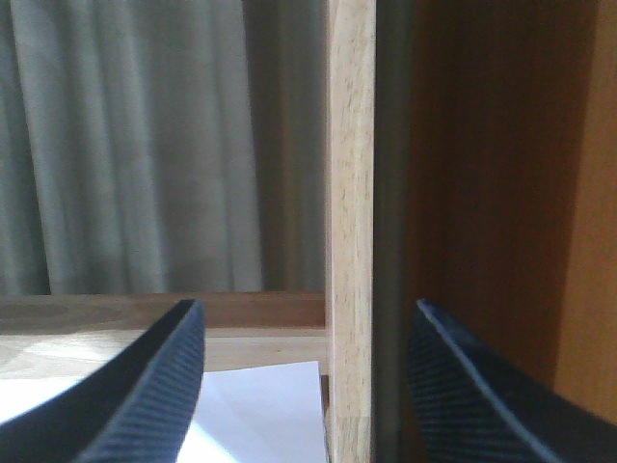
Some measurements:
**Find the distance between pixel x=149, y=213 and the camera. Answer in a sentence.**
Seen from the camera, pixel x=149, y=213 lies at a depth of 24.2 in.

**quick check: pixel x=607, y=140 or pixel x=443, y=409 closer to cam? Answer in a sentence.**
For pixel x=607, y=140 versus pixel x=443, y=409, closer to the camera is pixel x=443, y=409.

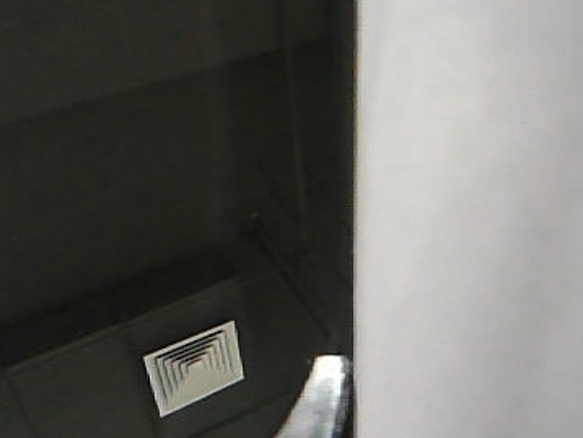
**Find the distance between pixel x=385, y=175 and the camera. Answer in a sentence.**
Seen from the camera, pixel x=385, y=175 lies at a depth of 2.8 in.

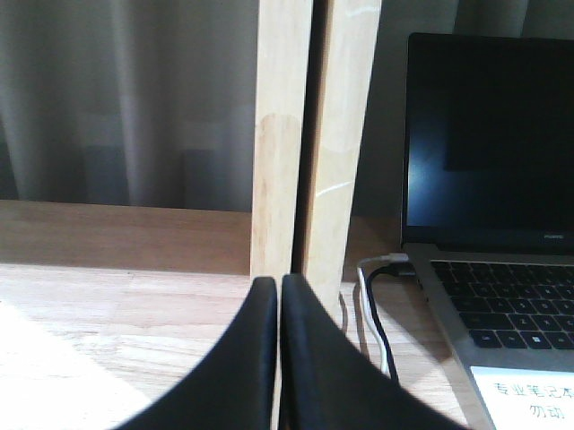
**Find the distance between pixel x=18, y=176 and the camera. Answer in a sentence.**
Seen from the camera, pixel x=18, y=176 lies at a depth of 21.9 in.

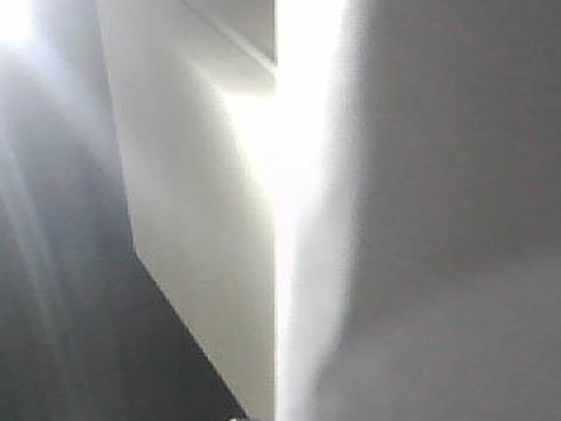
**Find the distance between pixel x=416, y=409 and the camera. Answer in a sentence.**
Seen from the camera, pixel x=416, y=409 lies at a depth of 3.1 in.

